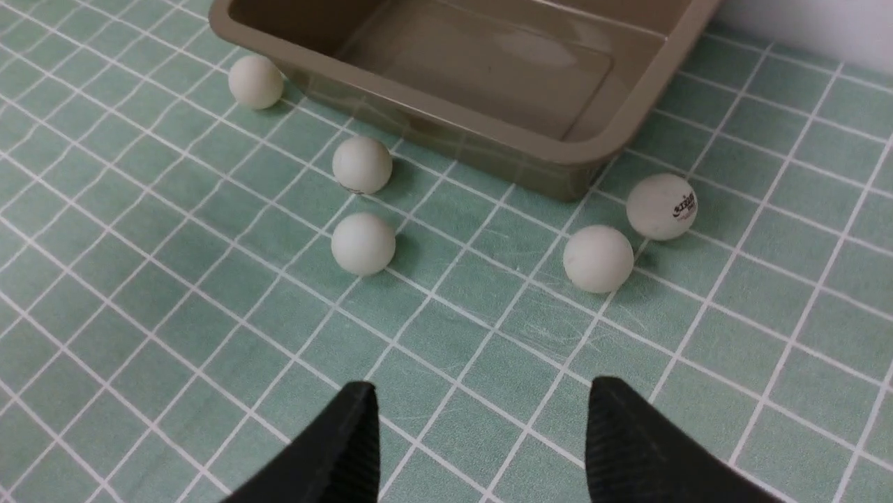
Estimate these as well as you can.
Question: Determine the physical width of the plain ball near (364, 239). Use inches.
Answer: 1.4

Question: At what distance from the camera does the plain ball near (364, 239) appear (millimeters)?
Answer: 342

